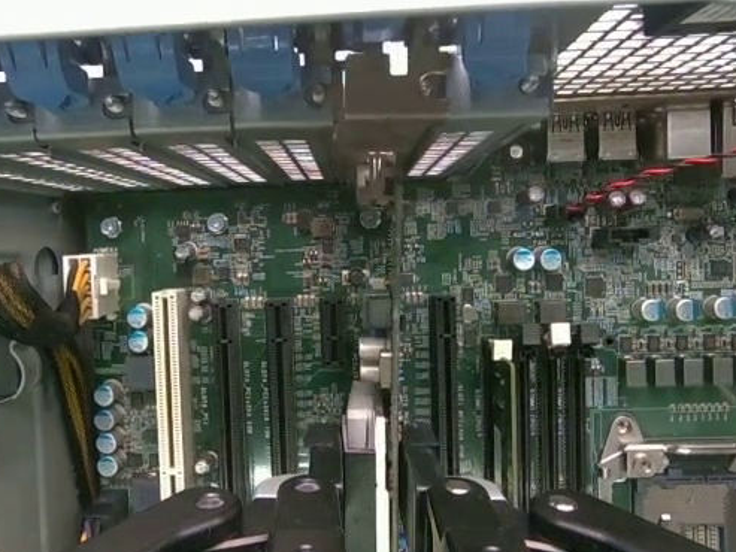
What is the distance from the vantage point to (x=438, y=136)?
0.430 feet

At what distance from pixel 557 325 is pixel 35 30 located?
180 mm

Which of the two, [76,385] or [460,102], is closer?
[460,102]

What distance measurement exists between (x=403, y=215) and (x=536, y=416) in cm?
9.0

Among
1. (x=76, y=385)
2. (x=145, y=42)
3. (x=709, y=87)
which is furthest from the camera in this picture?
(x=76, y=385)

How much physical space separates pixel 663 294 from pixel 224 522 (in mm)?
189

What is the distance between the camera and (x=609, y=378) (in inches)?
8.93

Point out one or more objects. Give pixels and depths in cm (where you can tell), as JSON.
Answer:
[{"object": "motherboard", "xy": [299, 281], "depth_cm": 22.2}, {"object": "processor socket", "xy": [702, 452], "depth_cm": 22.2}, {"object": "gpu", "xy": [362, 408]}]

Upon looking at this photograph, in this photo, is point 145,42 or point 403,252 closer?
point 145,42

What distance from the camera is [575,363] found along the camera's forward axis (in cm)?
21.9

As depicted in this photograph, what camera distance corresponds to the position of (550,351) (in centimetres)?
21.4

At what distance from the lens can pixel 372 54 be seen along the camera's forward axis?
111mm

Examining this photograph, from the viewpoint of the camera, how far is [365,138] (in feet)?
0.429

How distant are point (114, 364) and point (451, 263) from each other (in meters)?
0.135

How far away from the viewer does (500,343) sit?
206mm

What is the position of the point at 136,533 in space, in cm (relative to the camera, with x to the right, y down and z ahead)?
(-3.5, 4.0, 8.8)

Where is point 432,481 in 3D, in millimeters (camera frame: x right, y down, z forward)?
(12, 40, 116)

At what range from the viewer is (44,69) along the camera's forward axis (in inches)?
3.87
